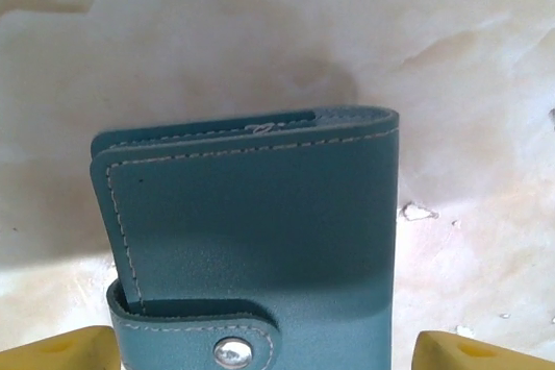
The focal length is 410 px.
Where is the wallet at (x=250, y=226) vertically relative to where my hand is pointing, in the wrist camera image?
Nudge it 2.6 cm up.
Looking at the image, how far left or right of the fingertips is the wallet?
0.4 cm to the left.
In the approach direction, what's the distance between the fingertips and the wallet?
Looks like 1.0 cm.
